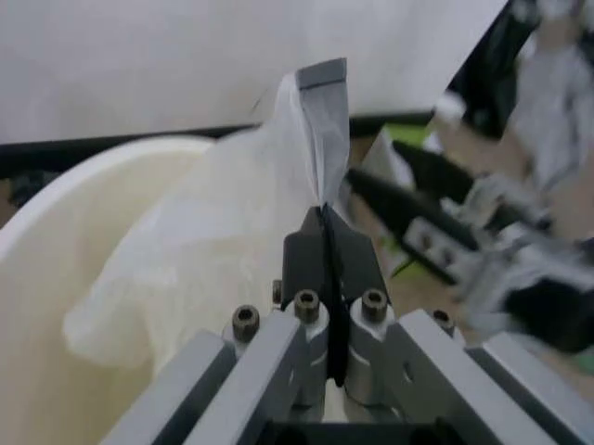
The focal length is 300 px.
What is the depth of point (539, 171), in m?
0.859
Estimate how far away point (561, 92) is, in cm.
89.0
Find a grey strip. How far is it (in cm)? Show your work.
Pixel: (324, 78)
Opposite edges: (296, 79), (346, 69)
Span in the image = √((346 − 296)² + (79 − 69)²) = 51 px
Physical span ≈ 2.8 cm
Depth = focal length × physical span / span in the image = 300 × 2.8 / 51 = 16.5 cm
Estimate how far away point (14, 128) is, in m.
0.410
